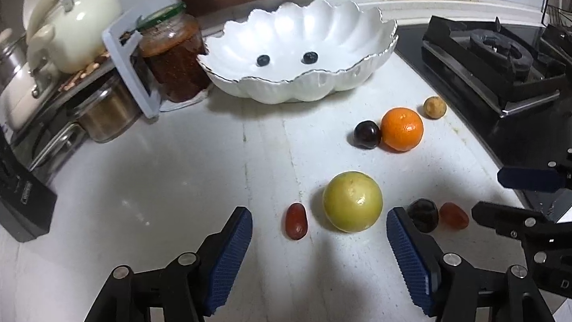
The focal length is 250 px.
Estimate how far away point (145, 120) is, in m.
0.339
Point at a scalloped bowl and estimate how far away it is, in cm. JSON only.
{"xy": [342, 77], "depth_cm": 24.9}
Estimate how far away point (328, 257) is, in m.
0.183
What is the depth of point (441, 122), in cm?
26.6
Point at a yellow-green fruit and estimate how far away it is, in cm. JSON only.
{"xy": [353, 201], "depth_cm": 17.1}
